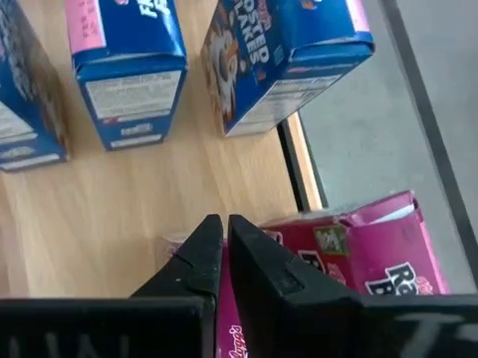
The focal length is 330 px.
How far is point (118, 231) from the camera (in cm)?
22.2
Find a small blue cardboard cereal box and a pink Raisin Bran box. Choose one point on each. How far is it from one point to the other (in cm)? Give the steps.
Small blue cardboard cereal box: at (125, 36), depth ≈ 11.6 cm
Pink Raisin Bran box: at (364, 244), depth ≈ 11.8 cm
Offset in the image plane ≈ 11.5 cm
Depth offset = 11.8 - 11.6 = 0.2 cm
Distance = √(offset in the image plane² + depth offset²) = √(11.5² + 0.2²) = 11.5 cm
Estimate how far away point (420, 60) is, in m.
1.413
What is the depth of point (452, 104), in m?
1.400
